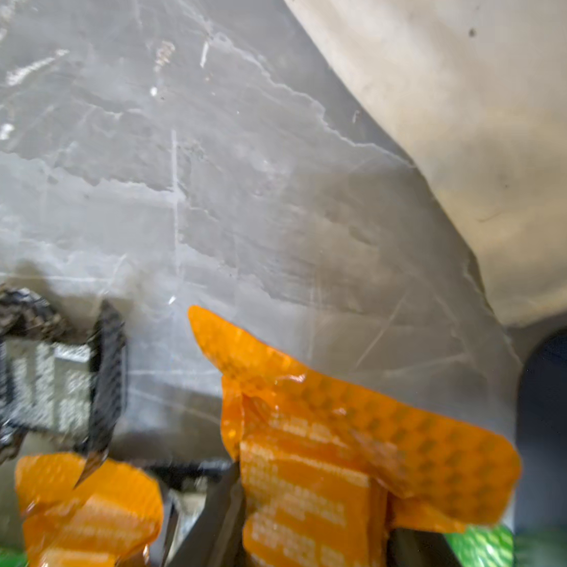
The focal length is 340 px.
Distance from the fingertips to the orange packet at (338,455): 1.5 inches.
